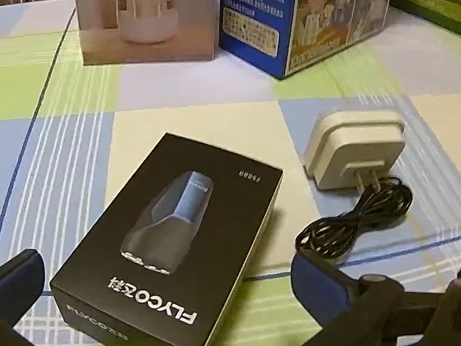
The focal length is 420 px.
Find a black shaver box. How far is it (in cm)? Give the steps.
Pixel: (165, 246)
Endpoints: (104, 211), (239, 282)
Apparent size = sqrt((239 - 104)**2 + (282 - 211)**2) = 153 px
True size ~ 8.0 cm
Distance = focal length * true size / apparent size = 420 * 8.0 / 153 = 22.0 cm
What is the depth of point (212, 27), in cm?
39.9
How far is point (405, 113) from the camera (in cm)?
35.7
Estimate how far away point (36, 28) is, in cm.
49.5
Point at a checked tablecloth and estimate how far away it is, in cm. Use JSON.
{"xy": [0, 145], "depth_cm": 33.3}
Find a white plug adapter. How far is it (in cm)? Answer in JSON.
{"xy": [353, 149], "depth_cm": 25.1}
